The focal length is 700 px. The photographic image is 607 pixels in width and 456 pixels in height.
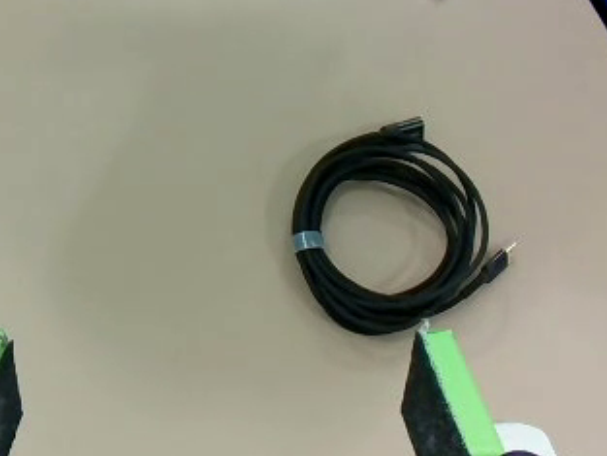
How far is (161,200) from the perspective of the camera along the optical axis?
1.404 feet

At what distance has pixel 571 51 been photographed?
0.568m

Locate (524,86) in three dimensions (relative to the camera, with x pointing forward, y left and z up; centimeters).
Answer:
(53.7, -18.0, 11.0)

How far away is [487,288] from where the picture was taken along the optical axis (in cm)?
45.7

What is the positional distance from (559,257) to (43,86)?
1.245 ft

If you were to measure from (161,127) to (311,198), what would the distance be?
109 mm

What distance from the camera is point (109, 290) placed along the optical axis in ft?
1.305

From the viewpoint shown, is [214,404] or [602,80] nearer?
[214,404]

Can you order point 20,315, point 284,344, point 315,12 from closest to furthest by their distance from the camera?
point 20,315 → point 284,344 → point 315,12

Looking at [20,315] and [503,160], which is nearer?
[20,315]

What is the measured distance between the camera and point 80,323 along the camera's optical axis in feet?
1.266

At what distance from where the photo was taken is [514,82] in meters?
0.536

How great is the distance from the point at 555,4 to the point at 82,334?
489 mm

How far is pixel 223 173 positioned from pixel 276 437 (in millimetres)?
169

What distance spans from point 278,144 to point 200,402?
0.583ft

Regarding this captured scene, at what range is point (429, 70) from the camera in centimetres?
51.9

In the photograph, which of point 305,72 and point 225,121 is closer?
point 225,121

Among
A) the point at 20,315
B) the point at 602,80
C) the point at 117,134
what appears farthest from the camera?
the point at 602,80

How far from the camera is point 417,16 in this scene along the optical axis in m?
0.539

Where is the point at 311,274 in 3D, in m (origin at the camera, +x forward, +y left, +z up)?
(0.416, -0.005, -0.028)

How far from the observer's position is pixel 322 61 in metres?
0.498

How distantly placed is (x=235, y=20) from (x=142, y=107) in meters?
0.104

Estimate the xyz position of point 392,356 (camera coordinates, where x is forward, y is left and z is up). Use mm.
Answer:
(423, -56, -78)
